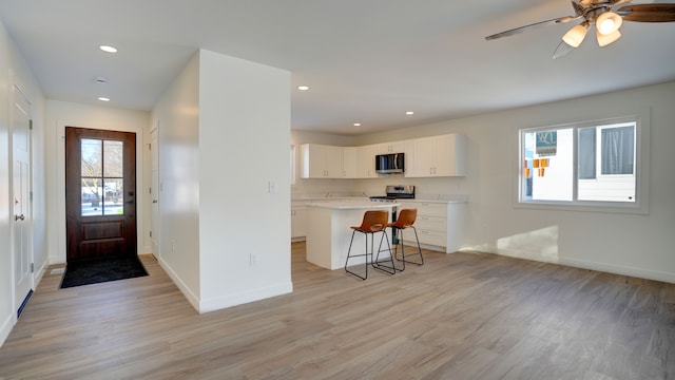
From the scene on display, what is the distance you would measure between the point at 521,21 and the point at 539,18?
116 mm

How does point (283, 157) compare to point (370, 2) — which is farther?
point (283, 157)

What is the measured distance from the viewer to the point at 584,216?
4684mm

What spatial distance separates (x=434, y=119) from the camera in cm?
625

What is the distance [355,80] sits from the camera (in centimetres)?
394

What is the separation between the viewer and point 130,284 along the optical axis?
3.92 meters

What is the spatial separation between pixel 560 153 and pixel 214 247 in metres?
5.05

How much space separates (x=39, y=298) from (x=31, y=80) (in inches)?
91.7

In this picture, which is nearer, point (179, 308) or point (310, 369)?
point (310, 369)

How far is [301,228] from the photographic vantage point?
685 cm

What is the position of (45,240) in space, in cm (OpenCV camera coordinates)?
(-409, 70, 468)

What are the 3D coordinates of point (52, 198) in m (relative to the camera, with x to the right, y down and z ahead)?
(-4.18, 0.13, 4.88)

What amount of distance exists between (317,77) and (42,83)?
11.1 feet

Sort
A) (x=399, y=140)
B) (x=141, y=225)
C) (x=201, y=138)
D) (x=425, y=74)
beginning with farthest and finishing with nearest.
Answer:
(x=399, y=140) → (x=141, y=225) → (x=425, y=74) → (x=201, y=138)

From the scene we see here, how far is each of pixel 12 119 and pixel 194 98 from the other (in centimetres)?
146

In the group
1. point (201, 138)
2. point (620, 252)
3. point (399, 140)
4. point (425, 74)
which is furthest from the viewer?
point (399, 140)

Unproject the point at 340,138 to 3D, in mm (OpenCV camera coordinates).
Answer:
(65, -1255, 8180)

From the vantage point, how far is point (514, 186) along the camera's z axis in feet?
17.6

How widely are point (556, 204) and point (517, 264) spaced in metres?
1.07

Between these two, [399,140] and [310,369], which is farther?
[399,140]

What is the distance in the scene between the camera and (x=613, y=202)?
4.48 m

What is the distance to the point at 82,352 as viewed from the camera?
2.38m

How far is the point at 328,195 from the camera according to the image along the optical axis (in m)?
7.93
